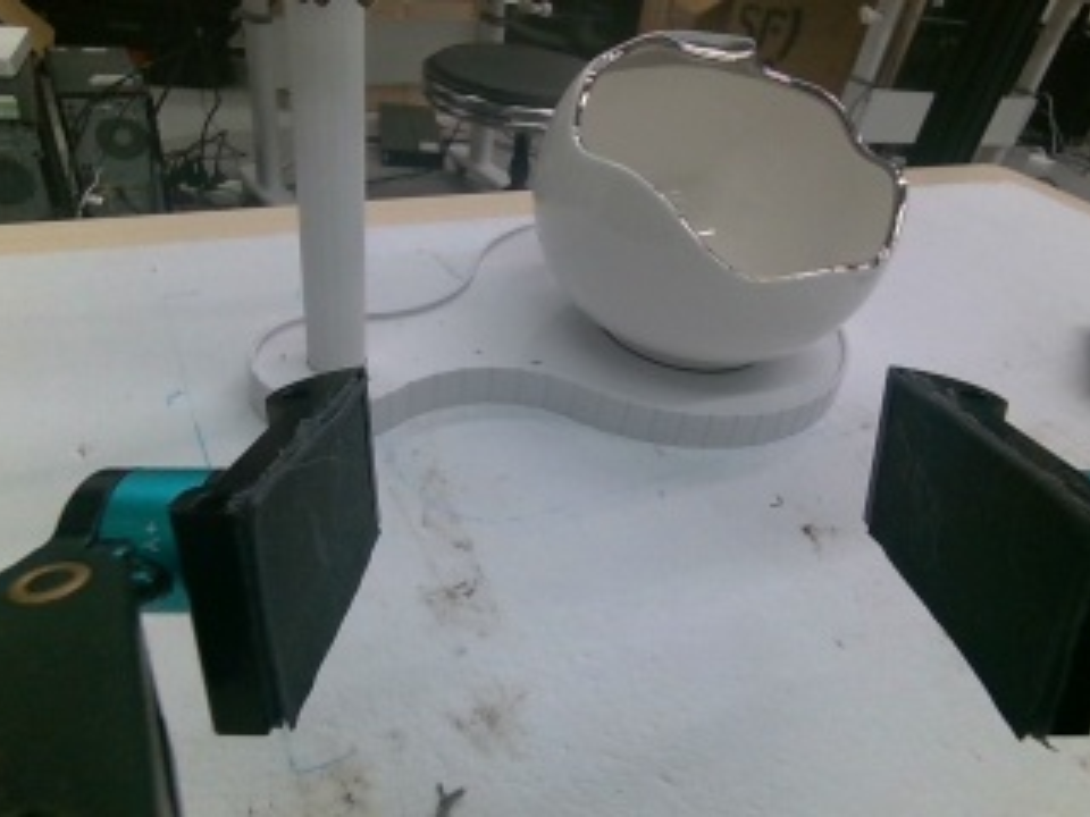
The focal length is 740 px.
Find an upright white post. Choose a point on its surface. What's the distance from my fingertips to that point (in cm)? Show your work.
Where the fingertips would meet: at (622, 457), depth ≈ 11.4 cm
Upright white post: at (332, 188), depth ≈ 21.7 cm
Ahead = object depth - fingertip depth = 21.7 - 11.4 = 10.3 cm
Right of the fingertips ≈ -7.6 cm
Down from the fingertips ≈ -7.2 cm
Total distance = √(ahead² + right² + down²) = √(10.3² + (-7.6)² + (-7.2)²) = 14.7 cm
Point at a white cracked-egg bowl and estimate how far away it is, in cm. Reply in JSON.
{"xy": [723, 188], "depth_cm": 33.1}
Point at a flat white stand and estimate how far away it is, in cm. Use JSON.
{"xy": [652, 399], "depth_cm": 26.9}
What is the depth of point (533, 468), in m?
0.251
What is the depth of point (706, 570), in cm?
22.6
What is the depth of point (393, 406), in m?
0.254
